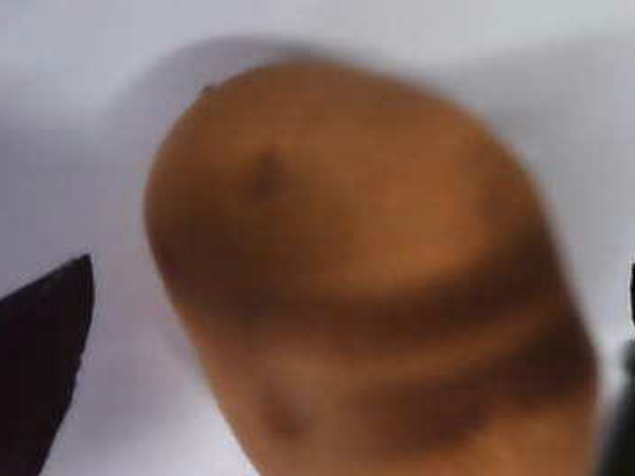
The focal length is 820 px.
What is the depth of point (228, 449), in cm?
17.4
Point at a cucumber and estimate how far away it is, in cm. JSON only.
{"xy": [634, 458], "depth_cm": 10.1}
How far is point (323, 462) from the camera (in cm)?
12.4
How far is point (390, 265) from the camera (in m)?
0.124
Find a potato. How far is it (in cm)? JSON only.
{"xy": [372, 305], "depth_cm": 12.3}
